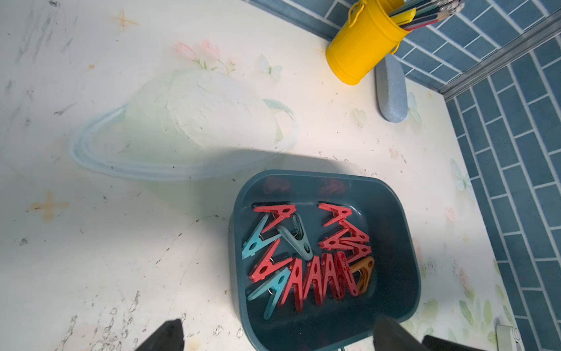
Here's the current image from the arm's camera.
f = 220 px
Input: How much distance separates the camera from point (x=74, y=244)? A rough figure will do. Tell me briefly.
Output: Point (x=74, y=244) sits 7 inches from the camera.
Input: Am I right that point (x=372, y=189) is closer to the camera than point (x=535, y=285), or not? Answer yes or no.
Output: yes
Input: depth of point (x=128, y=147)
A rough figure will do. Tell me briefly.
Output: From the lens, point (x=128, y=147) is about 9 inches away.
Input: How far away does point (x=36, y=87) sit from the point where this was shot? A rough figure will do. Tell me briefly.
Output: Along the camera's viewing axis, point (x=36, y=87) is 8 inches out.
